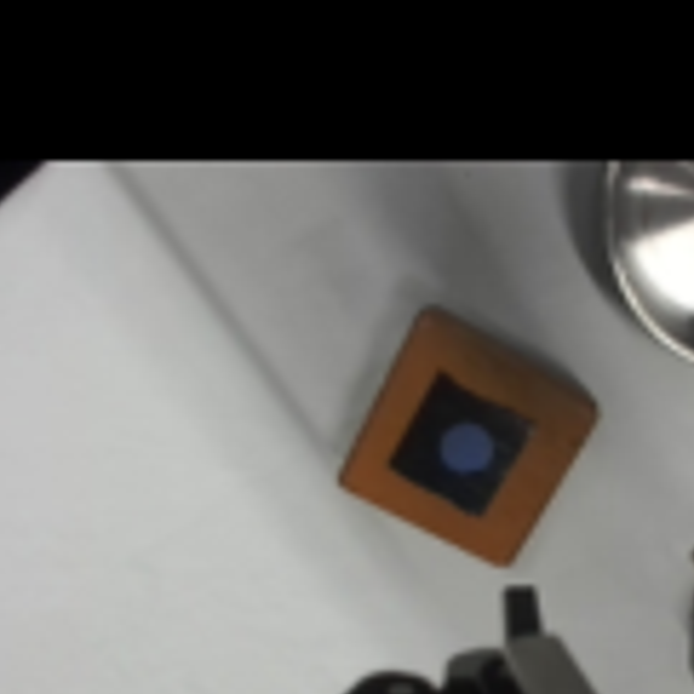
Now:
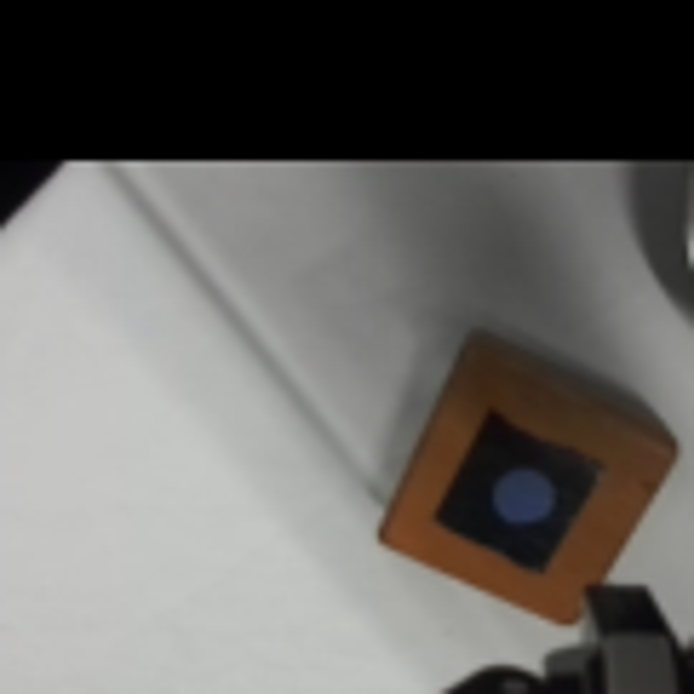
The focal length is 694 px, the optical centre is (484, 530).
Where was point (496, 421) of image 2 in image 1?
[444, 381]
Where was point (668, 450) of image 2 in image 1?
[589, 411]
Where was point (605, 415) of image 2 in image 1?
[536, 381]
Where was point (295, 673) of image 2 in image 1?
[258, 616]
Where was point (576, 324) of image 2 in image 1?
[515, 304]
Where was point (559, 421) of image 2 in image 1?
[497, 384]
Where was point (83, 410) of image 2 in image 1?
[70, 365]
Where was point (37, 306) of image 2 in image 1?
[32, 268]
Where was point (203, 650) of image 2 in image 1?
[173, 593]
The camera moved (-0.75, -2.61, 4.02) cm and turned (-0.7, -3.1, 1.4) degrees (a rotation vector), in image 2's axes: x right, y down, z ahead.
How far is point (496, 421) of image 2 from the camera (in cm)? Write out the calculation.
Same point in image 1: (444, 381)
Lens distortion: small
Corrected for the turn = (444, 381) rotated by (0.7, 3.1, -1.4) degrees = (478, 373)
Shift in y = 373 - 421 = -48 px
Pixels from centre = 373 - 530 = -157 px
Depth = (focal length * move down - pixels from centre * move ahead) / shift = (694 * (-2.61) - (-157) * 4.02) / (-48) = (-1811.34 - (-631.14)) / (-48) = -1180.2 / (-48) = 24.6 cm
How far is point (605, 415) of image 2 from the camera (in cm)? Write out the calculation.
Same point in image 1: (536, 381)
Lens distortion: small
Corrected for the turn = (536, 381) rotated by (0.7, 3.1, -1.4) degrees = (570, 370)
Shift in y = 370 - 415 = -45 px
Pixels from centre = 370 - 530 = -160 px
Depth = (focal length * move down - pixels from centre * move ahead) / shift = (694 * (-2.61) - (-160) * 4.02) / (-45) = (-1811.34 - (-643.2)) / (-45) = -1168.14 / (-45) = 26.0 cm
